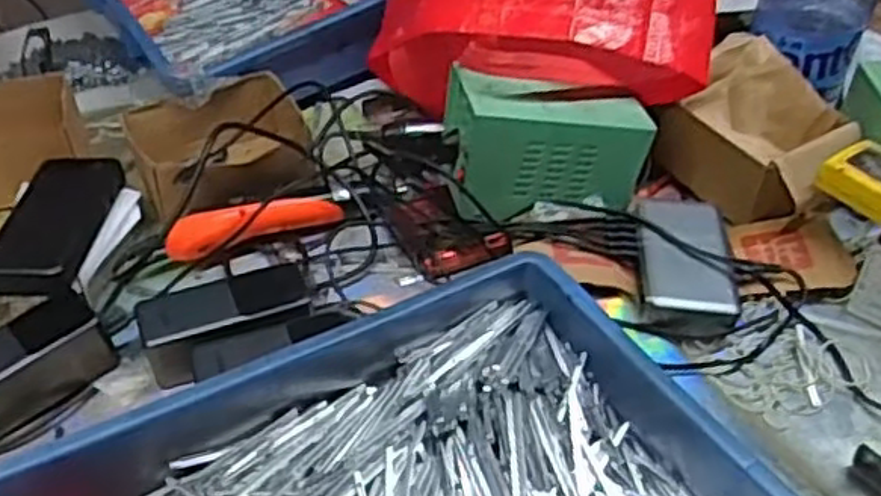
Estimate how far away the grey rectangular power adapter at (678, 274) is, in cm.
74.1
